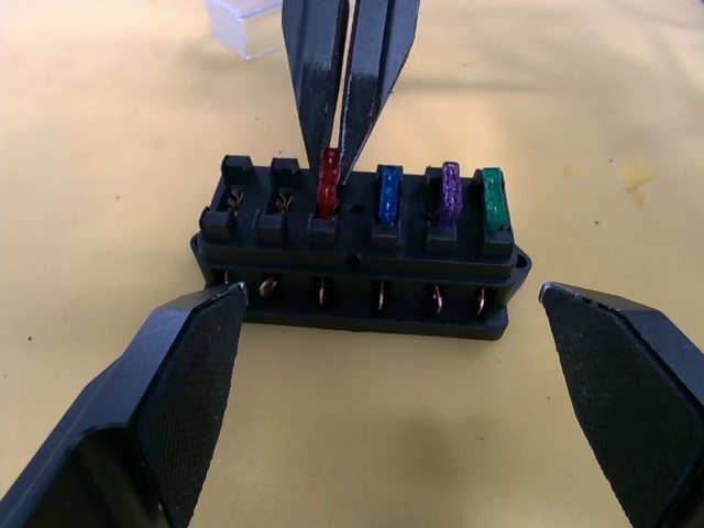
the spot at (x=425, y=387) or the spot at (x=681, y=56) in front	spot at (x=425, y=387)
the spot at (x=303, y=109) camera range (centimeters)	12.0
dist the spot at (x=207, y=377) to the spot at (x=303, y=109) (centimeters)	7.7
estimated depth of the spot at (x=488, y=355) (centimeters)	13.7
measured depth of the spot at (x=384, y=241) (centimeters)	12.2
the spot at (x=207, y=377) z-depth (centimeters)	7.8
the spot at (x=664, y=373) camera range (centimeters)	6.3
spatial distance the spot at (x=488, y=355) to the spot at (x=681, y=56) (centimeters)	23.7
